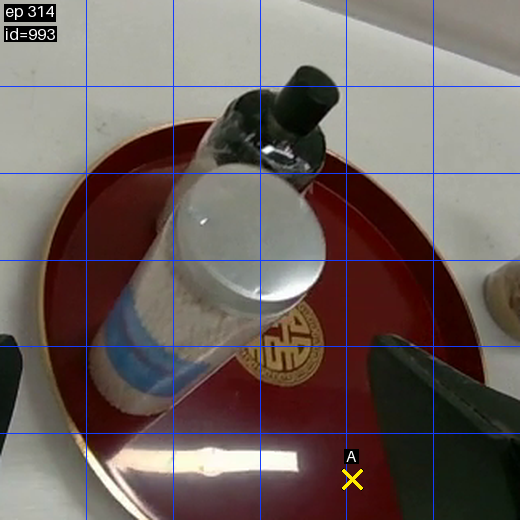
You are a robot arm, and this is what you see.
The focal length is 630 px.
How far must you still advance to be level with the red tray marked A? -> 6.2 centimeters
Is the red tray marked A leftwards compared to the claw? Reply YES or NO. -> NO
